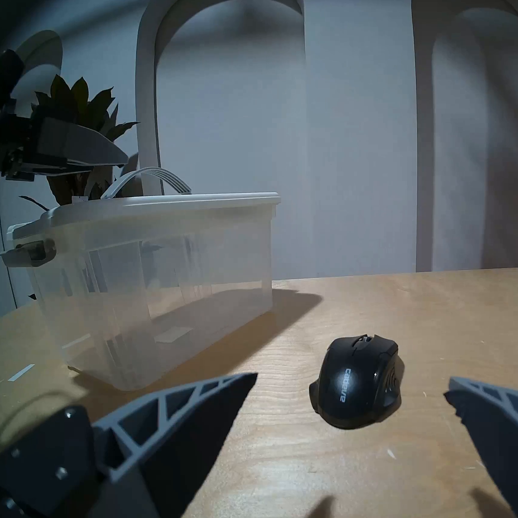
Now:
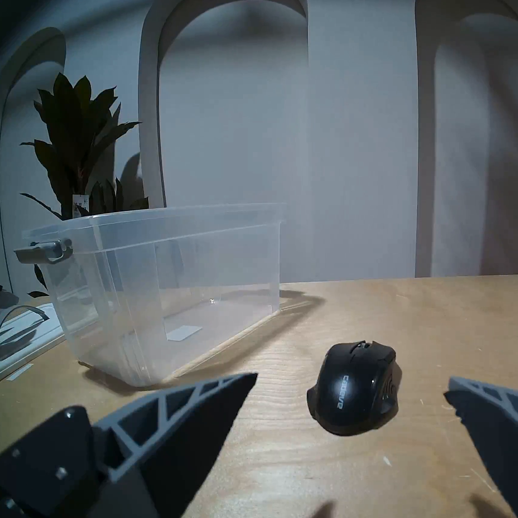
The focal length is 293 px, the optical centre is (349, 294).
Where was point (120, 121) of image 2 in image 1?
[118, 122]
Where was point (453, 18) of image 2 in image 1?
[450, 13]
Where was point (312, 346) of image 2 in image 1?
[314, 341]
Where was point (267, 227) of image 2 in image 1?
[267, 223]
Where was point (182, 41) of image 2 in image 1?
[178, 40]
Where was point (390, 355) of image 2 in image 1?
[392, 348]
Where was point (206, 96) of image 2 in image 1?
[203, 95]
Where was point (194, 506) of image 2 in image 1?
[197, 503]
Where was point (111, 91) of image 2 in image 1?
[108, 92]
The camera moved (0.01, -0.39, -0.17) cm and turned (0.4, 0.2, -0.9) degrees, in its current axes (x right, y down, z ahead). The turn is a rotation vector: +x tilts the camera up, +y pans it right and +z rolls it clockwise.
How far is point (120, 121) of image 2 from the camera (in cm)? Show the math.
Same point in image 1: (118, 122)
Lens distortion: too large to triangulate
Depth by eye: about 116.9 cm
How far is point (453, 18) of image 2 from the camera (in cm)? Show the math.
Same point in image 1: (450, 13)
Lens distortion: too large to triangulate
Depth by eye: about 137.1 cm
